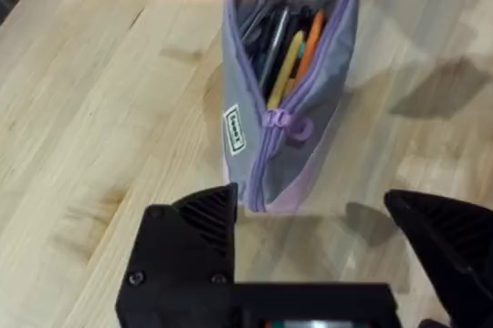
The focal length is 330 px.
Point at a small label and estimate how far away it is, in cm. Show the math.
Position in the image: (236, 140)
Edges: (230, 108), (239, 152)
Size in pixels = sqrt((239 - 230)^2 + (152 - 108)^2) = 45 px
True size: about 4.0 cm
Depth = focal length * true size / size in pixels = 330 * 4.0 / 45 = 29.3 cm
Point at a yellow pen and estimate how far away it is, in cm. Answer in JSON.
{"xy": [283, 76], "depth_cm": 31.1}
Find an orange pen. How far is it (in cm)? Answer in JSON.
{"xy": [318, 21], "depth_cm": 33.3}
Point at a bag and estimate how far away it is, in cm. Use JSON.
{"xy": [275, 151], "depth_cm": 24.5}
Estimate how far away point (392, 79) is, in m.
0.34
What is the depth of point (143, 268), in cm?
13.5
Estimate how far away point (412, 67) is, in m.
0.34
